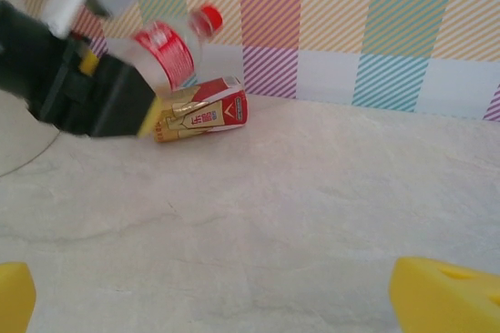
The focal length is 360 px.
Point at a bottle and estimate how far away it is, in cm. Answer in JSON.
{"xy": [165, 50], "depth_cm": 30.2}
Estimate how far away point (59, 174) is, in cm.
50.1
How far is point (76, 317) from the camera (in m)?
0.34
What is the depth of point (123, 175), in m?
0.49
